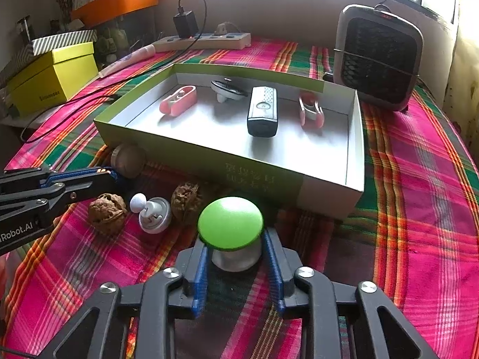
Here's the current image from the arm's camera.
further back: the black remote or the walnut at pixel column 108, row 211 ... The black remote.
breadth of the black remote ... 1 in.
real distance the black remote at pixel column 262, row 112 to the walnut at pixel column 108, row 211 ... 6 in.
